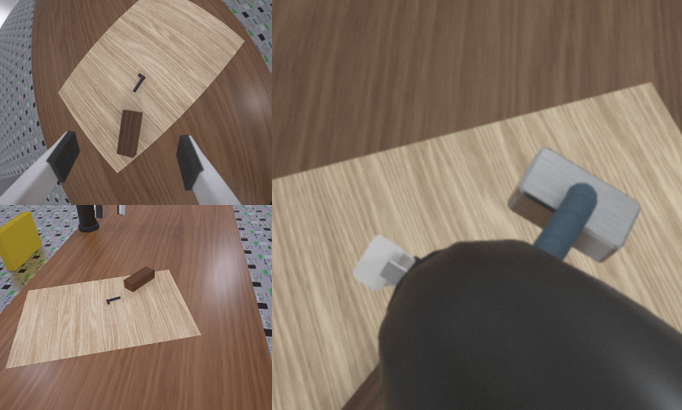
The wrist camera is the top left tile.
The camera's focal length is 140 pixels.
Distance from the fingertips to the block at column 129, row 133: 17.9cm.
The camera depth at the hex key at column 140, row 82 is 29.5cm.
The TCP must translate sideways to align with the hex key at column 140, row 82, by 0.7cm to the right.
